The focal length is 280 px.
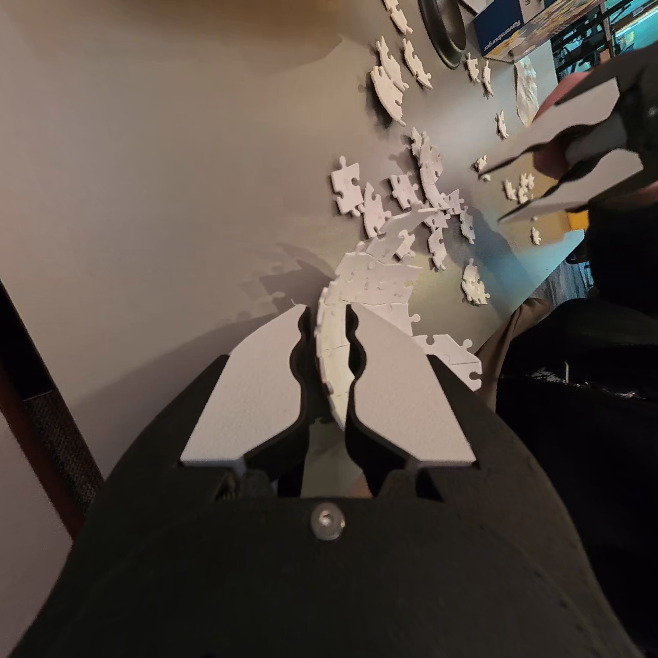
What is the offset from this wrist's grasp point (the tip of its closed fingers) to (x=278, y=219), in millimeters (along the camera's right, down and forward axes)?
(-28, -50, 10)

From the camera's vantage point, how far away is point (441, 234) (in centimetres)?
26.2

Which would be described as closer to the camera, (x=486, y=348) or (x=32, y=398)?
(x=32, y=398)

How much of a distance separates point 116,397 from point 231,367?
2.00 inches

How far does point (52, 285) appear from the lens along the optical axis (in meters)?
0.09

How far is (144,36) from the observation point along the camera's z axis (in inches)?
4.65

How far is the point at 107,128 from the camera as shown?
107 mm

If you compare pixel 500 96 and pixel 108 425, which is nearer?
pixel 108 425

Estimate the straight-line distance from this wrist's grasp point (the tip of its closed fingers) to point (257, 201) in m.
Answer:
0.07

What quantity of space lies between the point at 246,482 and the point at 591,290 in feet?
2.15

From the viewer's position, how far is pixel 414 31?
0.888ft

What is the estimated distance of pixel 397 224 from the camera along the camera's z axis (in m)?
0.15

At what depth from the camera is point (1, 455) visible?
0.09 m

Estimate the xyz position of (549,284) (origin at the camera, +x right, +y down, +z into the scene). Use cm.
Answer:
(241.1, -48.9, 301.7)

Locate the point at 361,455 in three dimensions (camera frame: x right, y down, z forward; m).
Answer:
(0.009, 0.033, 0.072)

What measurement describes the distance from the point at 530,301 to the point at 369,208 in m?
0.45

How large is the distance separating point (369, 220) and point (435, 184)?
0.12 meters

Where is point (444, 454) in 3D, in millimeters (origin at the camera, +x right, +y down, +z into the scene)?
(27, 29, 63)

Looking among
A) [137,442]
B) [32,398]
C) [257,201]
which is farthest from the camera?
[257,201]

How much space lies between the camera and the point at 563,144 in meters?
0.26

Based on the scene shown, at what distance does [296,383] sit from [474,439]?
49mm

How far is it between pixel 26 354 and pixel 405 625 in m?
0.13

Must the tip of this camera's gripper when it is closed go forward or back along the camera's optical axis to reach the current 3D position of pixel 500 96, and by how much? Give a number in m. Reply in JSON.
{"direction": "forward", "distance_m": 0.286}

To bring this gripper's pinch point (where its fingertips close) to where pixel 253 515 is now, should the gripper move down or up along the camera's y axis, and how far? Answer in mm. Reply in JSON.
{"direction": "down", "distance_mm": 44}

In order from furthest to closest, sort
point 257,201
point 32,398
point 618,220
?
1. point 618,220
2. point 257,201
3. point 32,398

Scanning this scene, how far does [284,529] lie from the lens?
0.157 feet

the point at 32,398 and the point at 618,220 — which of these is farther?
the point at 618,220
